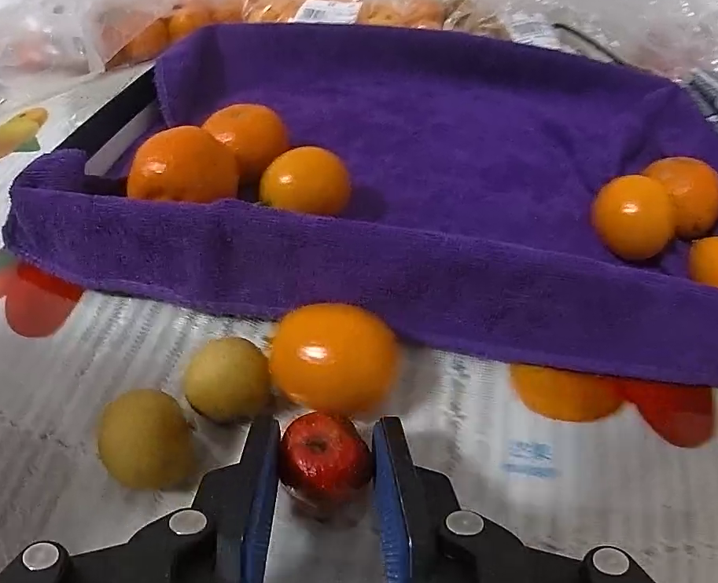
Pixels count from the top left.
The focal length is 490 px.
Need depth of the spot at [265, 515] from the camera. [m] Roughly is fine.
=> Around 0.09 metres.
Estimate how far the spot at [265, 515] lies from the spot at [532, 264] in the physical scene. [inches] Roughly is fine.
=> The distance is about 4 inches.
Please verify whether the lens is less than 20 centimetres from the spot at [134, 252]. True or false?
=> true
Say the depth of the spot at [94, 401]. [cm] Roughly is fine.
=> That's 14 centimetres.
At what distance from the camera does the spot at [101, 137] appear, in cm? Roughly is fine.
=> 21 centimetres, roughly.
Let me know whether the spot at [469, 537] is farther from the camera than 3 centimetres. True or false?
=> true
